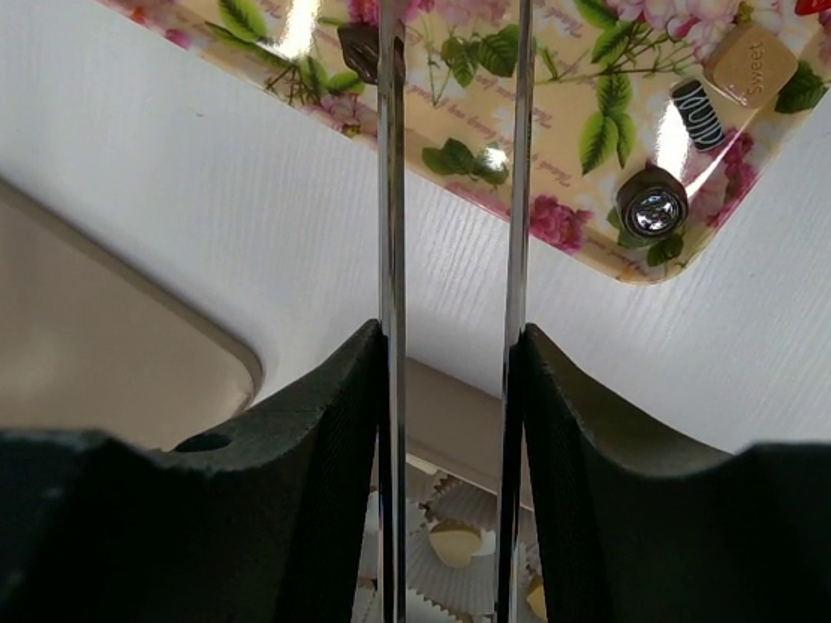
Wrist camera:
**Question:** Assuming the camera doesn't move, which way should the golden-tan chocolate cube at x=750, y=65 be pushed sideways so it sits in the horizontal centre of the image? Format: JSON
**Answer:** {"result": "left"}

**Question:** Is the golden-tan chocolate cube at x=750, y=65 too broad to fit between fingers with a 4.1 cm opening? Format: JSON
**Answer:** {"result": false}

